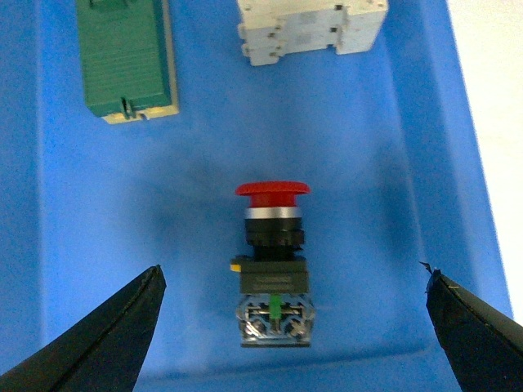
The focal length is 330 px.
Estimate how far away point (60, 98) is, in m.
0.200
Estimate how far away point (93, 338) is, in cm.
6.8
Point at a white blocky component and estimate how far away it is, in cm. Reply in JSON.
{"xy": [310, 28], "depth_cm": 17.5}
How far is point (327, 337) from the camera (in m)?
0.173
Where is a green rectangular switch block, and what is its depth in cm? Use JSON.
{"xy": [127, 58], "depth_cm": 17.0}
